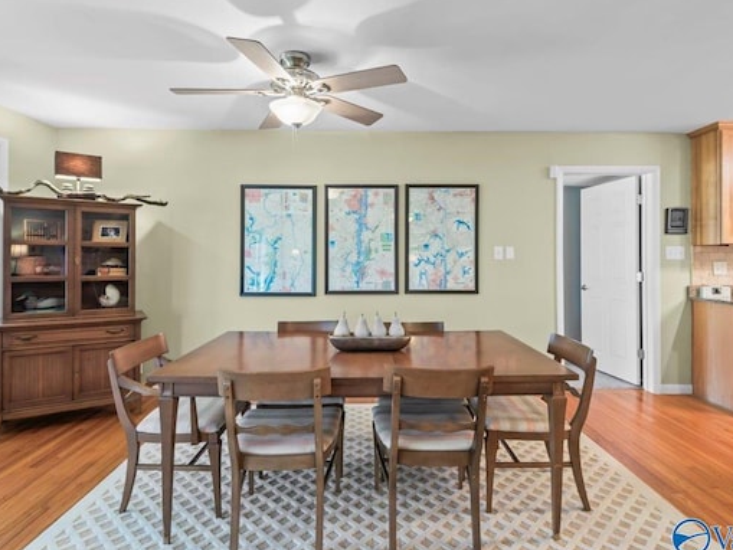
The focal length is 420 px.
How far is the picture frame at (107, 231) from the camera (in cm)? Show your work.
Opposite edges: (92, 230), (127, 232)
Physical size ≈ 27.8 cm
Apparent size = √((127 - 92)² + (232 - 230)²) = 35 px
Depth = focal length · physical size / apparent size = 420 · 27.8 / 35 = 333.6 cm
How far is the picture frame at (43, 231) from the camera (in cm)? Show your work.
Opposite edges: (23, 229), (62, 231)
Physical size ≈ 28.8 cm
Apparent size = √((62 - 23)² + (231 - 229)²) = 39 px
Depth = focal length · physical size / apparent size = 420 · 28.8 / 39 = 310.2 cm
